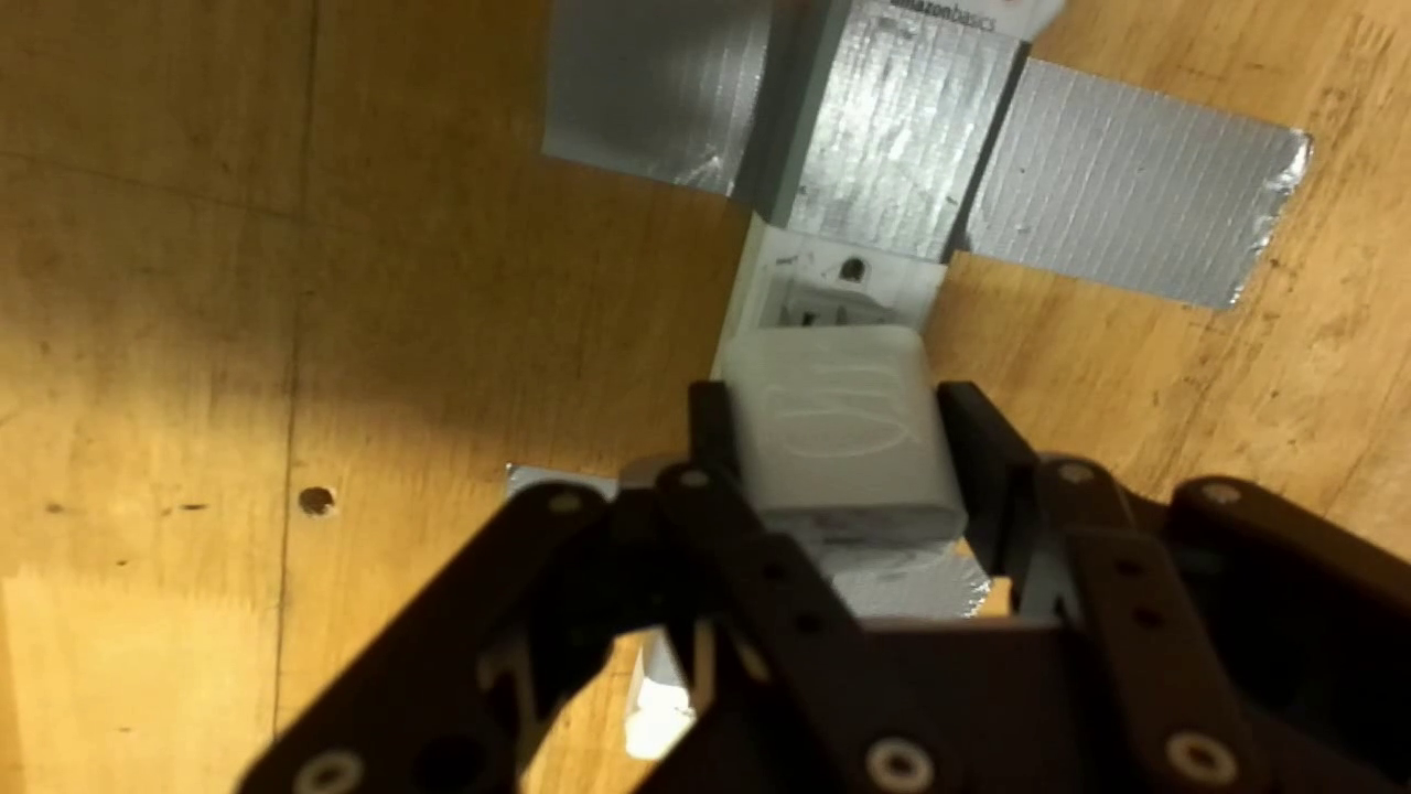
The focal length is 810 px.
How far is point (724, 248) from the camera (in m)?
0.206
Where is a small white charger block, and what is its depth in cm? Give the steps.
Location: (840, 433)
Edges: (811, 328), (873, 573)
Apparent size = √((873 - 811)² + (573 - 328)²) = 253 px
Physical size ≈ 5.2 cm
Distance from the camera = focal length · physical size / apparent size = 810 · 5.2 / 253 = 16.6 cm
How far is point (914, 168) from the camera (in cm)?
17.3
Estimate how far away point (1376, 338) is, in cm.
22.8
